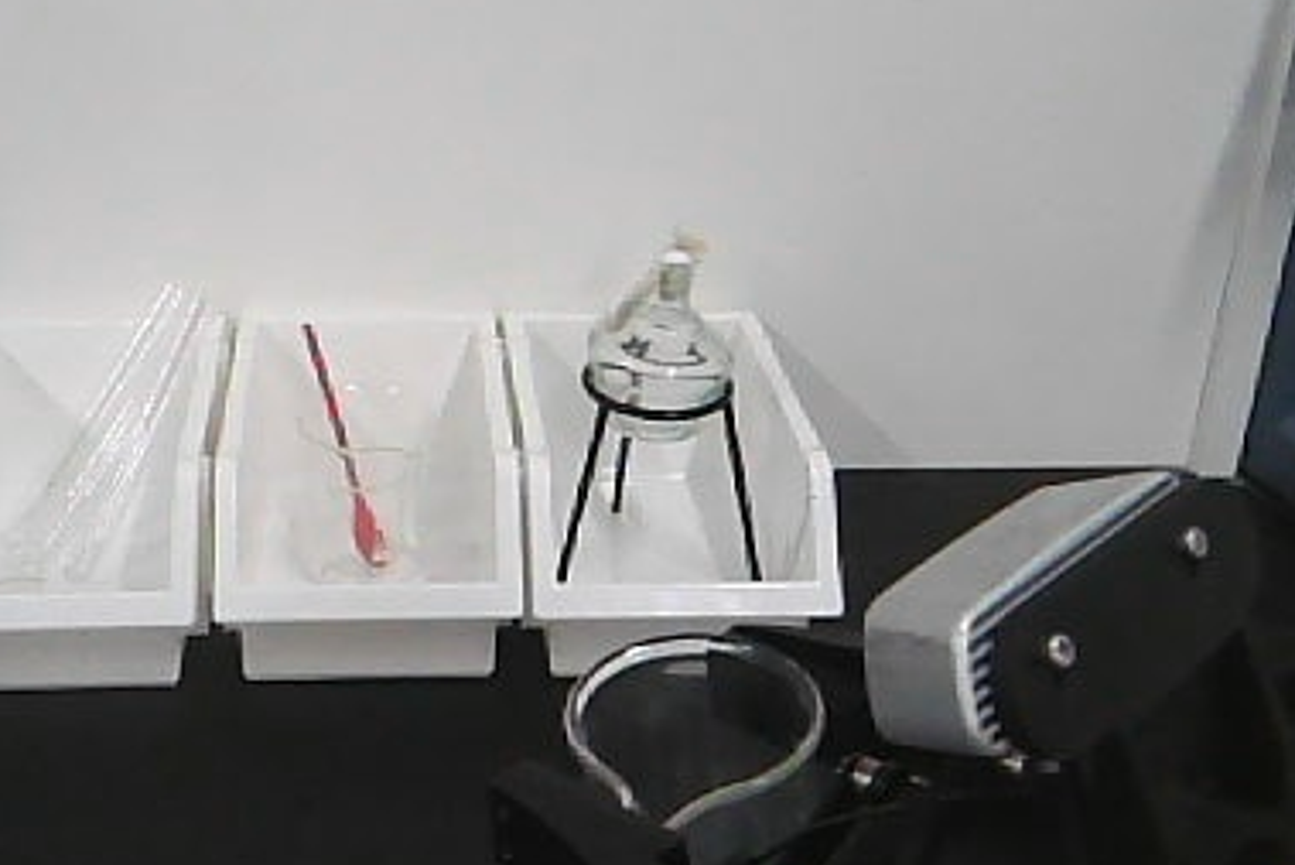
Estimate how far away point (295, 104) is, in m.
0.962
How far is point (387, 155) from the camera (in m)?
0.975
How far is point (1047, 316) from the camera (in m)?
1.038
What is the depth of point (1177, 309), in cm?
104.1
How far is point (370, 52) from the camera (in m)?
0.950
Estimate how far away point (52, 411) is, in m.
1.014
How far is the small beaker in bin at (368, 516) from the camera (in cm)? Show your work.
Edge pixels: (309, 516), (428, 516)
Actual size ≈ 7.0 cm
Apparent size = 428 - 309 = 119 px
Focal length ≈ 1680 px
Distance = focal length · actual size / apparent size = 1680 · 7.0 / 119 = 98.8 cm
